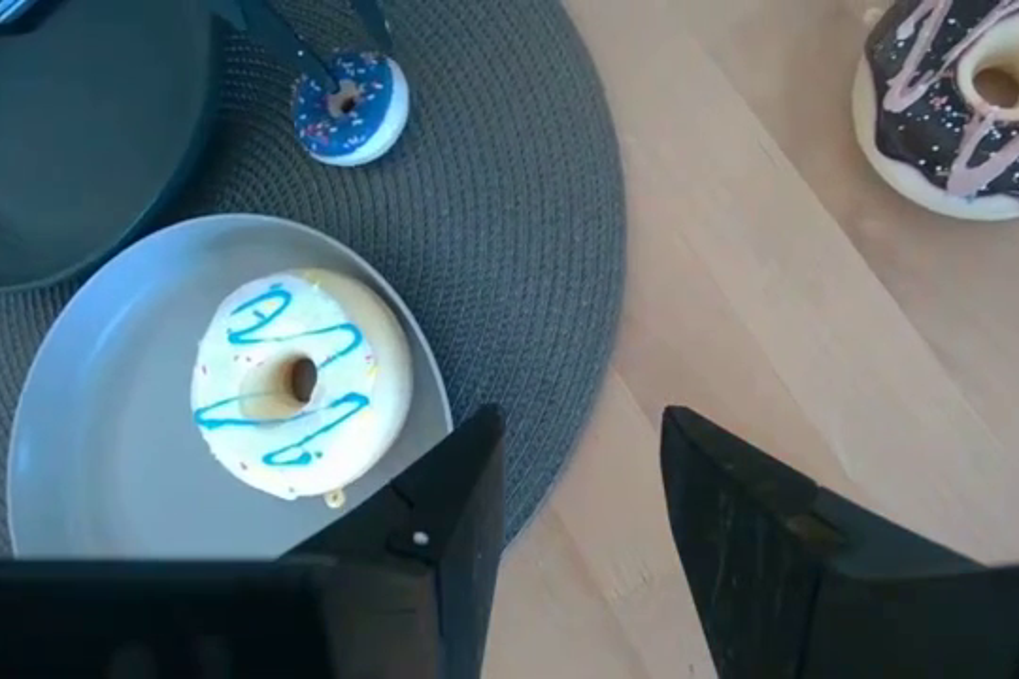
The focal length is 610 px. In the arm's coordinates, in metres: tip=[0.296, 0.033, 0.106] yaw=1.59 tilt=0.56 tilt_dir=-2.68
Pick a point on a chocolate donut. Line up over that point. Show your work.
Chocolate donut: pixel (985, 159)
Where the gripper would land: (649, 435)
Offset right in the picture: about 0.104 m
Offset up in the picture: about 0.083 m
Picture right, in the arm's axes = (cos(yaw), sin(yaw)) = (cos(1.59), sin(1.59)) = (-0.019, 1.000)
Picture up, in the arm's axes = (-sin(yaw), cos(yaw)) = (-1.000, -0.019)
Move = offset right * picture right + offset up * picture up = 0.104 * (-0.019, 1.000) + 0.083 * (-1.000, -0.019) = (-0.085, 0.102) m
New position = tip + move = (0.296, 0.033) + (-0.085, 0.102) = (0.211, 0.135) m
Distance to move = sqrt((-0.085)^2 + 0.102^2) = 0.133 m
Lined up already (within 0.02 m)? 0.133 >= 0.02, so no
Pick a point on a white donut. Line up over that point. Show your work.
White donut: pixel (302, 376)
Where the gripper would land: (649, 435)
Offset right in the picture: about -0.128 m
Offset up in the picture: about 0.021 m
Picture right, in the arm's axes = (cos(yaw), sin(yaw)) = (cos(1.59), sin(1.59)) = (-0.019, 1.000)
Picture up, in the arm's axes = (-sin(yaw), cos(yaw)) = (-1.000, -0.019)
Move = offset right * picture right + offset up * picture up = -0.128 * (-0.019, 1.000) + 0.021 * (-1.000, -0.019) = (-0.019, -0.128) m
New position = tip + move = (0.296, 0.033) + (-0.019, -0.128) = (0.277, -0.095) m
Distance to move = sqrt((-0.019)^2 + (-0.128)^2) = 0.129 m
Lined up already (within 0.02 m)? 0.129 >= 0.02, so no
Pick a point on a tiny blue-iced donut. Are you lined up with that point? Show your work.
Tiny blue-iced donut: pixel (350, 121)
Where the gripper would land: (649, 435)
Offset right in the picture: about -0.112 m
Offset up in the picture: about 0.122 m
Picture right, in the arm's axes = (cos(yaw), sin(yaw)) = (cos(1.59), sin(1.59)) = (-0.019, 1.000)
Picture up, in the arm's axes = (-sin(yaw), cos(yaw)) = (-1.000, -0.019)
Move = offset right * picture right + offset up * picture up = -0.112 * (-0.019, 1.000) + 0.122 * (-1.000, -0.019) = (-0.120, -0.114) m
New position = tip + move = (0.296, 0.033) + (-0.120, -0.114) = (0.176, -0.081) m
Distance to move = sqrt((-0.120)^2 + (-0.114)^2) = 0.166 m
Lined up (within 0.02 m)? 0.166 >= 0.02, so no
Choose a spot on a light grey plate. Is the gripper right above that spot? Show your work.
Light grey plate: pixel (123, 491)
Where the gripper would land: (649, 435)
Offset right in the picture: about -0.230 m
Offset up in the picture: about -0.026 m
Picture right, in the arm's axes = (cos(yaw), sin(yaw)) = (cos(1.59), sin(1.59)) = (-0.019, 1.000)
Picture up, in the arm's axes = (-sin(yaw), cos(yaw)) = (-1.000, -0.019)
Move = offset right * picture right + offset up * picture up = -0.230 * (-0.019, 1.000) + (-0.026) * (-1.000, -0.019) = (0.030, -0.230) m
New position = tip + move = (0.296, 0.033) + (0.030, -0.230) = (0.326, -0.197) m
Distance to move = sqrt(0.030^2 + (-0.230)^2) = 0.232 m
Lined up (within 0.02 m)? 0.232 >= 0.02, so no
